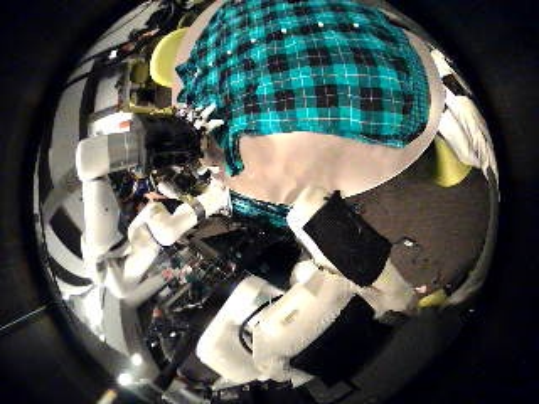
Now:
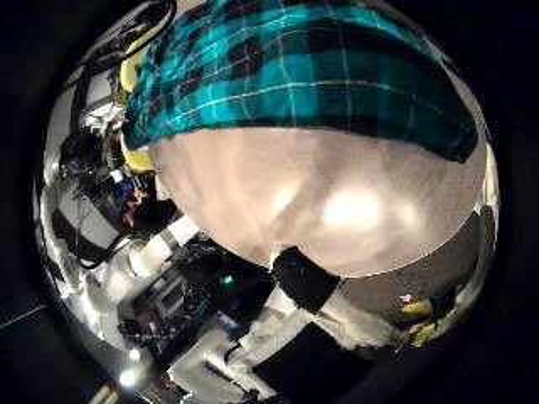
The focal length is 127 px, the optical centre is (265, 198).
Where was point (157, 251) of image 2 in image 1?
[183, 217]
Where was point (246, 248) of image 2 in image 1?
[284, 185]
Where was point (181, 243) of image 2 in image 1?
[207, 212]
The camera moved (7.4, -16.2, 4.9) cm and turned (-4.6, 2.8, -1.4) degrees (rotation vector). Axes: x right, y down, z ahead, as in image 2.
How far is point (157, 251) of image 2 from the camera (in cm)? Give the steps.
Same point in image 1: (183, 217)
Lens distortion: too large to triangulate
Depth ≈ 34.7 cm
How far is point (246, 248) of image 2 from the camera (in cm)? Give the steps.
Same point in image 1: (284, 185)
Lens distortion: small
Corrected for the turn = (284, 185) rotated by (4.6, -2.8, 1.4) degrees = (278, 175)
Shift in y = 175 − 248 = -73 px
Pixels from centre = 175 − 198 = -23 px
Depth = (focal length × move down − pixels from centre × move ahead) / shift = (127 × (-16.2) − (-23) × 4.9) / (-73) = (-2057.4 − (-112.7)) / (-73) = -1944.7 / (-73) = 26.6 cm
